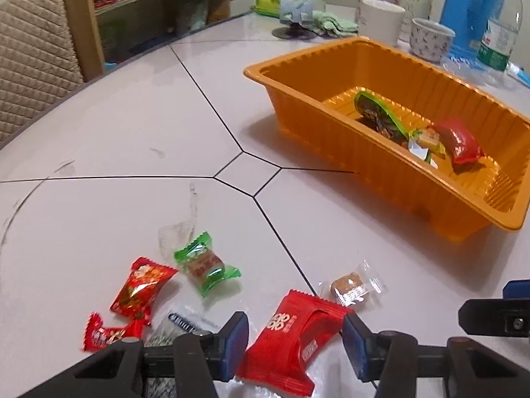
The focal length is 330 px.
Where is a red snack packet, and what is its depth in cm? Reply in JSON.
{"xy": [304, 322], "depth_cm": 17.1}
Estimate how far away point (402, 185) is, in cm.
25.2
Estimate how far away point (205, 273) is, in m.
0.21
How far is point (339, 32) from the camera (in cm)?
53.5
